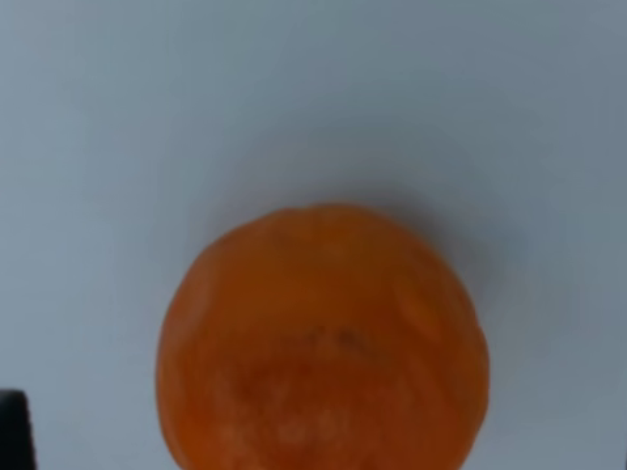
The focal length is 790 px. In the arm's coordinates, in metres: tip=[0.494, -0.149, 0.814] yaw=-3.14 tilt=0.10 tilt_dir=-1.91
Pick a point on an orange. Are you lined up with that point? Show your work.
Orange: at (323, 367)
Spot straight below the gripper: (320, 320)
Gap right in the picture ≈ 0.000 m
Gap up in the picture ≈ -0.008 m
Picture right, in the arm's axes = (cos(yaw), sin(yaw)) = (cos(-3.14), sin(-3.14)) = (-1.000, -0.002)
Picture up, in the arm's axes = (-sin(yaw), cos(yaw)) = (0.002, -1.000)
Move = gap right × picture right + gap up × picture up = 0.000 × (-1.000, -0.002) + (-0.008) × (0.002, -1.000) = (0.000, 0.008) m
Target = tip + move = (0.494, -0.149) + (0.000, 0.008) = (0.494, -0.141) m
Distance to move = √(0.000² + 0.008²) = 0.008 m
Lined up (within 0.02 m)? 0.008 < 0.02, so yes
